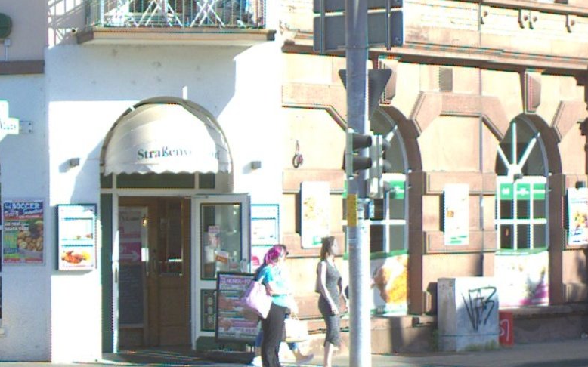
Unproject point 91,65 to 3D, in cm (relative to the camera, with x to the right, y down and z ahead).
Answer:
(-262, -152, 3336)

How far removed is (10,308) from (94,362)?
5569 mm

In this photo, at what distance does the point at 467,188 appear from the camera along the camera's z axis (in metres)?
37.6

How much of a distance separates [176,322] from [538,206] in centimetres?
698

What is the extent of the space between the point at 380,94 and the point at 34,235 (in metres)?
4.92

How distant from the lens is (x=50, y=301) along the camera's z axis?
110ft

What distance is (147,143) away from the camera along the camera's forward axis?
3321 centimetres

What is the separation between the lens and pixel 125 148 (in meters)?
33.5

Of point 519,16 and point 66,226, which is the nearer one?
point 66,226

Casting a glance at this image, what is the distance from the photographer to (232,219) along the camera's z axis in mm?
34496

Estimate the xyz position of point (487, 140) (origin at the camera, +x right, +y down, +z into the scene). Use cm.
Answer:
(285, -62, 3819)

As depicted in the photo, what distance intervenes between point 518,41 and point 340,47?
6305 millimetres

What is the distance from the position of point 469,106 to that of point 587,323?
4.98 metres

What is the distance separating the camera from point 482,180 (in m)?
38.0

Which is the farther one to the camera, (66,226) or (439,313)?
(439,313)

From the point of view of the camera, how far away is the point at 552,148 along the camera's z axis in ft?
133

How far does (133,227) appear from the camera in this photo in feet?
112

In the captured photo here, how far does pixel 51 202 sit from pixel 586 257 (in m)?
10.6

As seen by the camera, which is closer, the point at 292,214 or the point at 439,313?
the point at 292,214

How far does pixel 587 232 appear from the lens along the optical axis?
4090 centimetres

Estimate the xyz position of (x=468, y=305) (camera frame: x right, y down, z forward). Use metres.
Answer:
(2.50, 1.74, 37.33)
